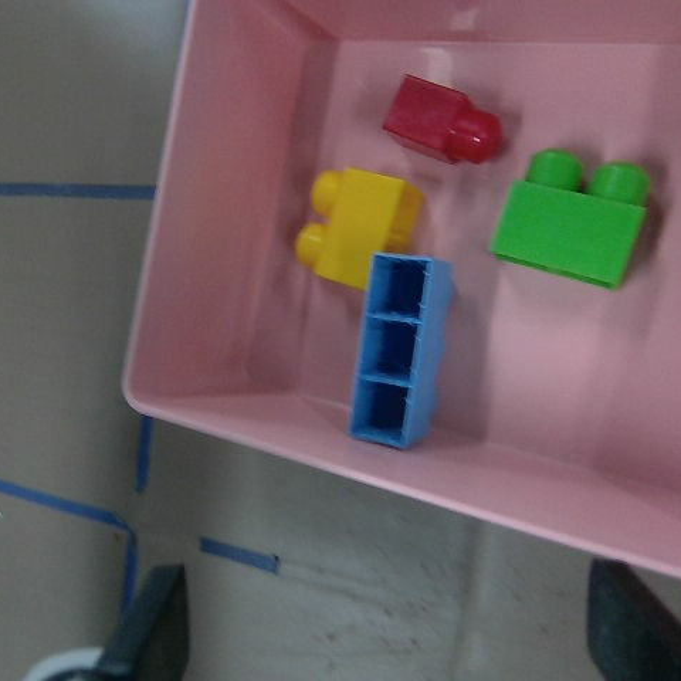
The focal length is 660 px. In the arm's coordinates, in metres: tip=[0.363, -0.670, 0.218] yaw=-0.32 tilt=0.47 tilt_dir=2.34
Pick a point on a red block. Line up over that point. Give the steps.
Red block: pixel (434, 119)
Going straight down, the gripper lands at: (488, 506)
Error right in the image ≈ -0.030 m
Error up in the image ≈ 0.191 m
Image right, in the arm's axes = (cos(yaw), sin(yaw)) = (cos(-0.32), sin(-0.32)) = (0.949, -0.315)
Image up, in the arm's axes = (-sin(yaw), cos(yaw)) = (0.315, 0.949)
Move = error right · image right + error up · image up = -0.030 · (0.949, -0.315) + 0.191 · (0.315, 0.949) = (0.032, 0.191) m
Goal = tip + move = (0.363, -0.670) + (0.032, 0.191) = (0.395, -0.479) m
Length of the move = √(0.032² + 0.191²) = 0.194 m
Lined up before the move (within 0.02 m)? 0.194 ≥ 0.02, so no
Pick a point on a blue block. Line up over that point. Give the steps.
Blue block: pixel (409, 294)
Going straight down, the gripper lands at: (488, 506)
Error right in the image ≈ -0.050 m
Error up in the image ≈ 0.101 m
Image right, in the arm's axes = (cos(yaw), sin(yaw)) = (cos(-0.32), sin(-0.32)) = (0.949, -0.315)
Image up, in the arm's axes = (-sin(yaw), cos(yaw)) = (0.315, 0.949)
Move = error right · image right + error up · image up = -0.050 · (0.949, -0.315) + 0.101 · (0.315, 0.949) = (-0.016, 0.112) m
Goal = tip + move = (0.363, -0.670) + (-0.016, 0.112) = (0.347, -0.558) m
Length of the move = √((-0.016)² + 0.112²) = 0.113 m
Lined up before the move (within 0.02 m)? 0.113 ≥ 0.02, so no
